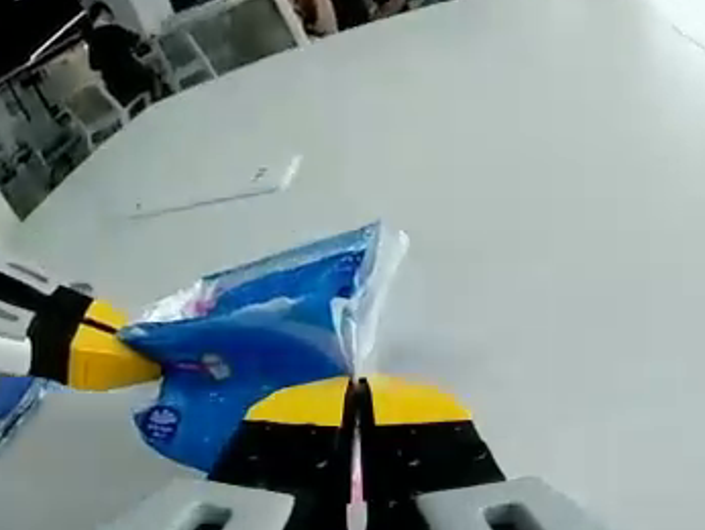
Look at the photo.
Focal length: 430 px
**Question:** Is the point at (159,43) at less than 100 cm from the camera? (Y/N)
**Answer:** N.

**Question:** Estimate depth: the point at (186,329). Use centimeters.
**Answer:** 17.9 cm.

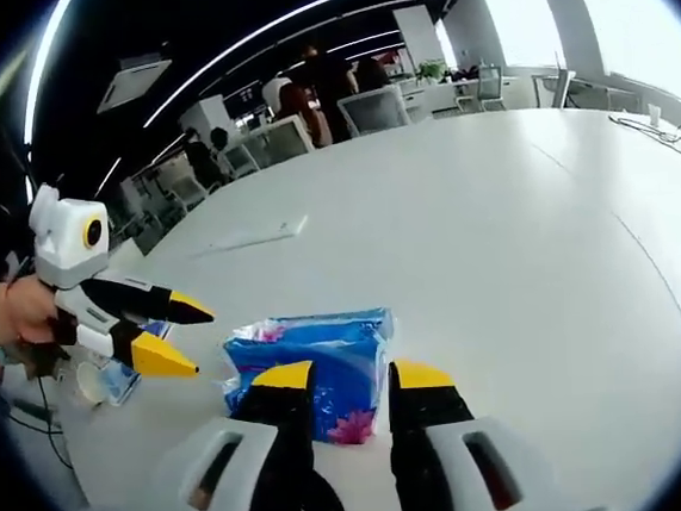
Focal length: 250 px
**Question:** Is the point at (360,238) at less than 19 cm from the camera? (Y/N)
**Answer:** N.

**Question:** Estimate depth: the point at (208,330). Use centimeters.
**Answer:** 27.4 cm.

